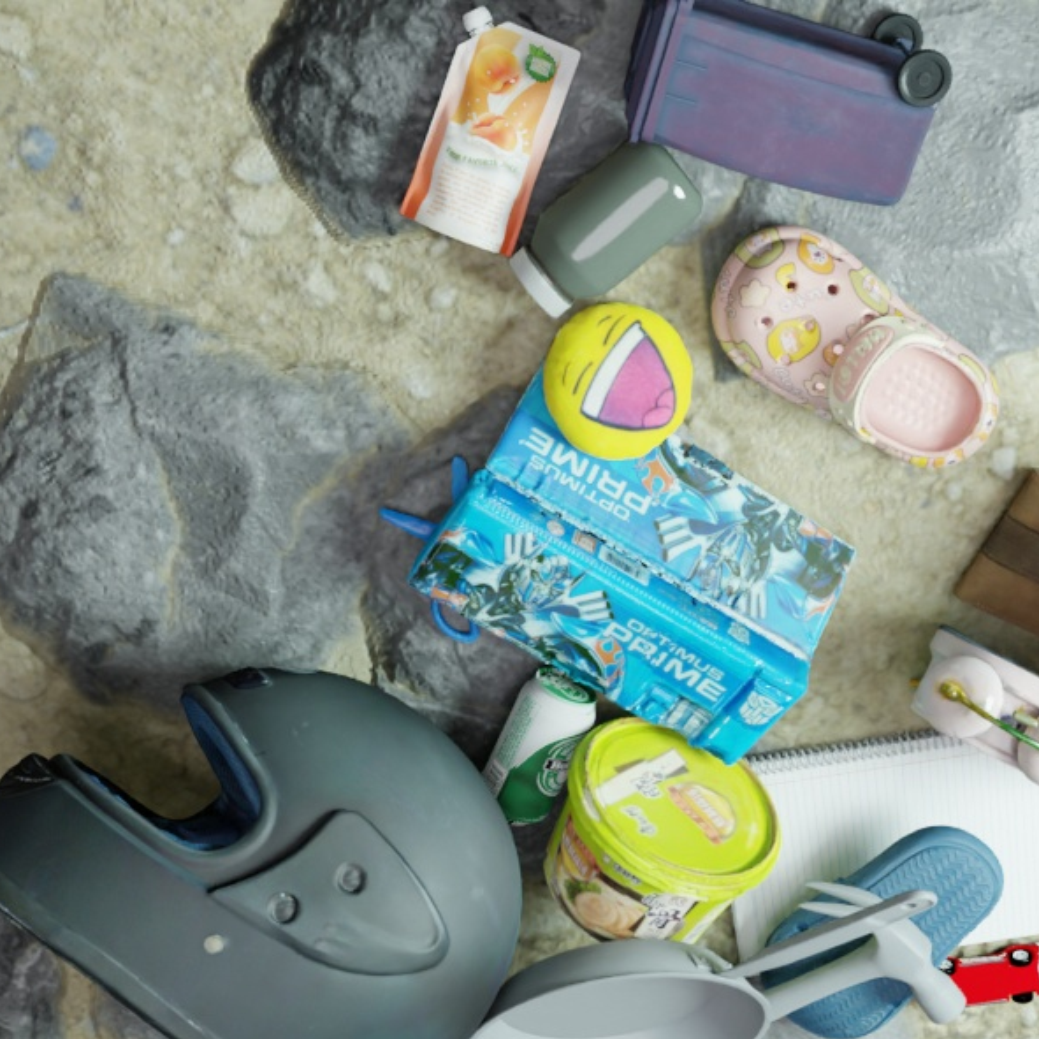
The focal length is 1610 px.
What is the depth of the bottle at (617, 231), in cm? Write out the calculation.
Edges: (523, 287), (680, 166)
Real size ~ 11.4 cm
Size in the image = sqrt((680 - 523)**2 + (287 - 166)**2) = 198 px
Distance = focal length * real size / size in the image = 1610 * 11.4 / 198 = 92.7 cm
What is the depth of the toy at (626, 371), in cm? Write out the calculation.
Edges: (614, 301), (614, 460)
Real size ~ 9.5 cm
Size in the image = 460 - 301 = 159 px
Distance = focal length * real size / size in the image = 1610 * 9.5 / 159 = 96.2 cm
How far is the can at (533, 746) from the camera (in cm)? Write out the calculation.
Edges: (575, 682), (507, 822)
Real size ~ 10.2 cm
Size in the image = sqrt((575 - 507)**2 + (822 - 682)**2) = 156 px
Distance = focal length * real size / size in the image = 1610 * 10.2 / 156 = 105.3 cm
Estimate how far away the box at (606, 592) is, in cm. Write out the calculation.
Edges: (380, 510), (799, 699)
Real size ~ 28.3 cm
Size in the image = sqrt((799 - 380)**2 + (699 - 510)**2) = 460 px
Distance = focal length * real size / size in the image = 1610 * 28.3 / 460 = 99.0 cm
